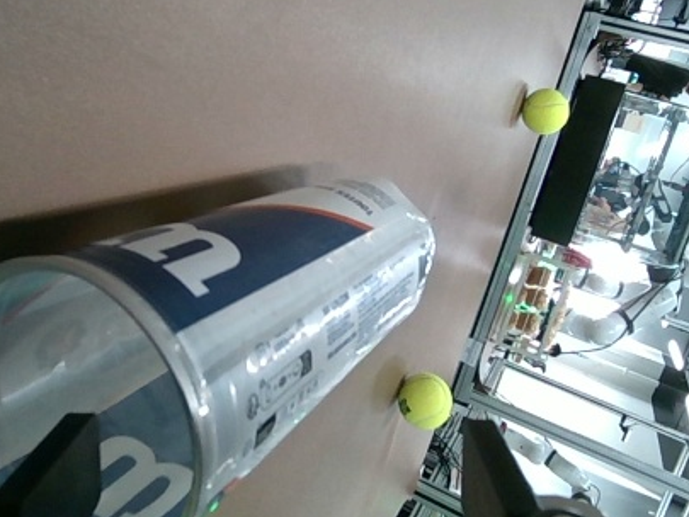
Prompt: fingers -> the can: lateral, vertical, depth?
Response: left: 1.6 cm / up: 3.8 cm / back: 1.8 cm

